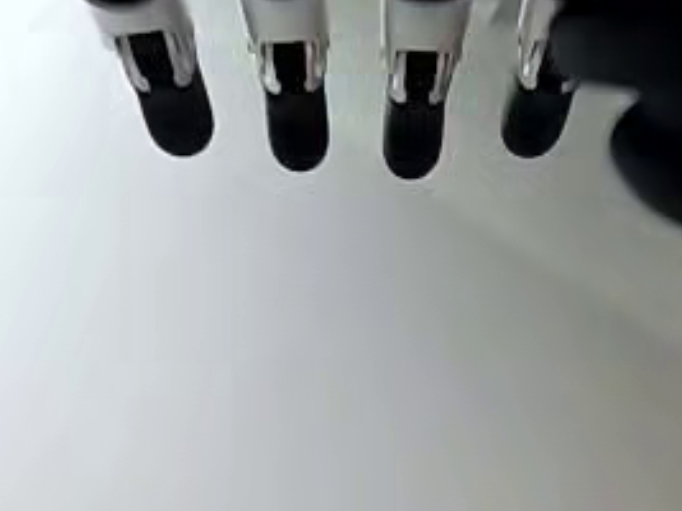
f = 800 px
Along the camera's viewing axis, the spot at pixel (343, 305) is 1.32 meters out.
The spot at pixel (174, 129) and the spot at pixel (343, 305) are 1.15 meters apart.
Between the spot at pixel (19, 172) and the spot at pixel (174, 129), the one closer to the camera is the spot at pixel (174, 129).
In this image, the depth of the spot at pixel (609, 471) is roughly 1.19 meters.
